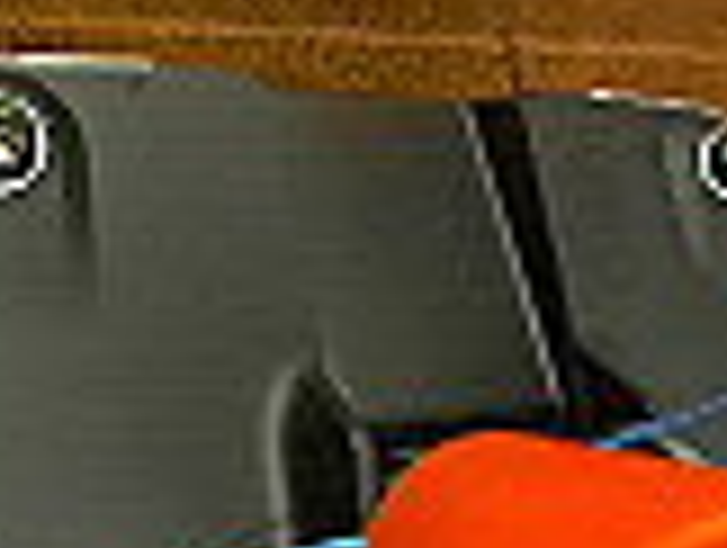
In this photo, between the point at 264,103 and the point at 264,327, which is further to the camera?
the point at 264,103

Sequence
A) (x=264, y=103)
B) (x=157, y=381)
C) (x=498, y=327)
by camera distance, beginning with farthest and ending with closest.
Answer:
(x=498, y=327), (x=264, y=103), (x=157, y=381)

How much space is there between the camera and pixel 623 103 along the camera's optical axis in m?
0.663

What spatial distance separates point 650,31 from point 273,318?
0.853m

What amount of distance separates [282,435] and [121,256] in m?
0.132

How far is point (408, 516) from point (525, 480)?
31 mm

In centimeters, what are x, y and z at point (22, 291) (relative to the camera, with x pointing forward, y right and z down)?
(40.5, -17.7, 0.9)

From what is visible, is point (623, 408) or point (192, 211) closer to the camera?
point (192, 211)

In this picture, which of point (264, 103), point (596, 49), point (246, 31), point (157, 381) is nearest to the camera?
point (157, 381)

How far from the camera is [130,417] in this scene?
0.410 m

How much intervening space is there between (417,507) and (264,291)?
275mm

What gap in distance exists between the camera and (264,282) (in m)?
0.467

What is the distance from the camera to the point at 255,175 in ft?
1.594

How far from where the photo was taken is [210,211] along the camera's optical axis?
0.464 m

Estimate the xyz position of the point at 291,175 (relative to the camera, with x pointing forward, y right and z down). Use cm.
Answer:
(51.5, -4.6, -6.2)

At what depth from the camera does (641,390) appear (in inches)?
23.21

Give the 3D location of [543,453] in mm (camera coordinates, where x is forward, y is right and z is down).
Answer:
(211, 44, 45)

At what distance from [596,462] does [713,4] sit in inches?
45.47

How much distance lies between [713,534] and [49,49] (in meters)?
0.720

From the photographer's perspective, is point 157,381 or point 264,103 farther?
point 264,103

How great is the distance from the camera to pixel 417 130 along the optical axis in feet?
1.957

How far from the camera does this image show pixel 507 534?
16.8 centimetres

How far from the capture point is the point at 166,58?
77.8 cm
